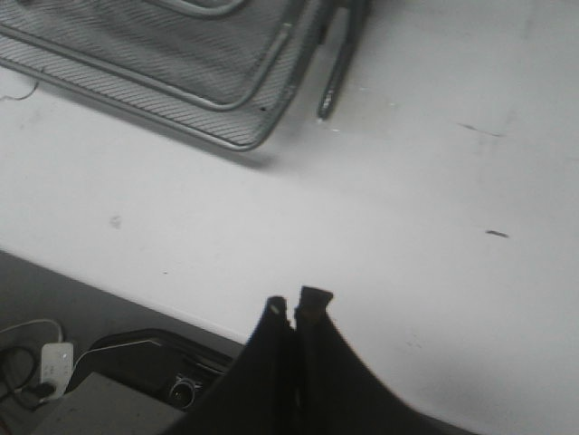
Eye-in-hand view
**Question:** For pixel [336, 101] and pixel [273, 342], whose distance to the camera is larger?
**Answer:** pixel [336, 101]

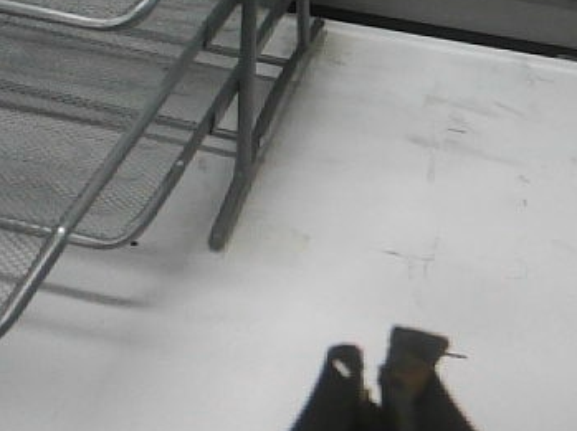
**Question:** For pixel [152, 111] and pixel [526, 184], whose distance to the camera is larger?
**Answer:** pixel [526, 184]

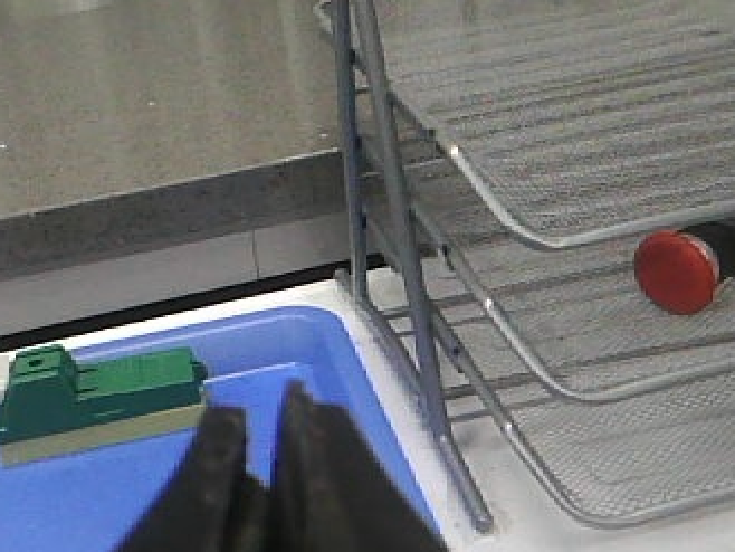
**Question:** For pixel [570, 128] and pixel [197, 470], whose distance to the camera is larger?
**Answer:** pixel [570, 128]

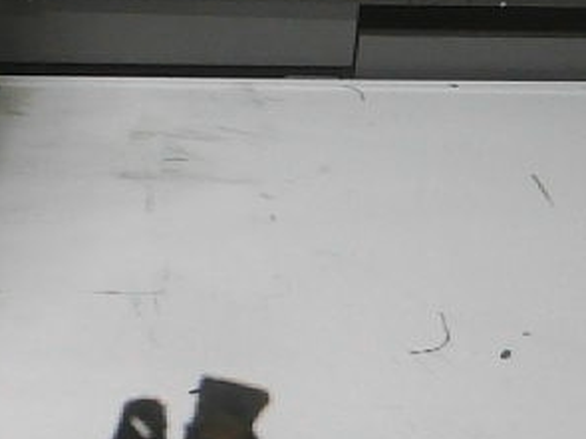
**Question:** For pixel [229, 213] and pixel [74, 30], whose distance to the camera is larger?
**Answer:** pixel [74, 30]

